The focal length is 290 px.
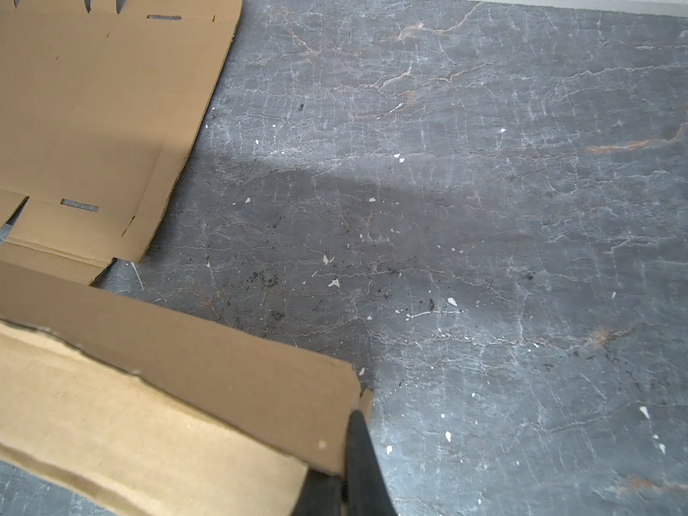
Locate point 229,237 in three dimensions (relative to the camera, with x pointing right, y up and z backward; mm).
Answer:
(-124, 21, -314)

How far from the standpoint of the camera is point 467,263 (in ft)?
0.892

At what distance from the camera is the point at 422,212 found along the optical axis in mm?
290

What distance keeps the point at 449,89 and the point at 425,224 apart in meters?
0.152

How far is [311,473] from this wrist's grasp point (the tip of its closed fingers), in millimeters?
29

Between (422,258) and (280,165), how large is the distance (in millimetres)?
183

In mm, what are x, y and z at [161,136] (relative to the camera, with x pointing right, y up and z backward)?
(-225, 141, -359)

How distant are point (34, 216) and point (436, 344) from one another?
1.605 feet

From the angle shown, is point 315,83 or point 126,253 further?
point 315,83

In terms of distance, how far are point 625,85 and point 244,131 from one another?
407 mm

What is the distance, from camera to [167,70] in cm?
38.5

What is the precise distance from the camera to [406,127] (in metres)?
0.316

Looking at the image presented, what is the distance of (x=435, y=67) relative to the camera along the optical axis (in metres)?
0.329

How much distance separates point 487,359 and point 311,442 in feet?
0.737

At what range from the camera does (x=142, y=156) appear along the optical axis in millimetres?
356

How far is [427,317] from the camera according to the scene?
0.871ft

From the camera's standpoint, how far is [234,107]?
356mm

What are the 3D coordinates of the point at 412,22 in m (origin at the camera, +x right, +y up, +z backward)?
(0.083, 0.266, -0.349)

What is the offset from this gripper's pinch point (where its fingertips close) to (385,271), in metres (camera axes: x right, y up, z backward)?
(0.041, 0.039, -0.187)

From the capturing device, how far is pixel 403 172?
0.304 m

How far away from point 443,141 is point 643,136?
0.186 meters

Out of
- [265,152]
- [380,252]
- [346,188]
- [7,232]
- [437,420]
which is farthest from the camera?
[7,232]

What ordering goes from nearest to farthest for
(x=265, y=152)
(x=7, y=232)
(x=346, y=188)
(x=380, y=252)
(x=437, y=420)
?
(x=437, y=420) < (x=380, y=252) < (x=346, y=188) < (x=265, y=152) < (x=7, y=232)

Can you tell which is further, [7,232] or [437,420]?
[7,232]

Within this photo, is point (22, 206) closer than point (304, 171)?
No

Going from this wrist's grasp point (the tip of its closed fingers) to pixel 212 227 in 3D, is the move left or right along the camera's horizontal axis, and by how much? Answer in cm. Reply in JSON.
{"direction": "left", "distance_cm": 14.4}

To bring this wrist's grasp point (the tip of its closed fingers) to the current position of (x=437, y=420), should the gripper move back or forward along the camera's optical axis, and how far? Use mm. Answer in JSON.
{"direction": "forward", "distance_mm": 150}
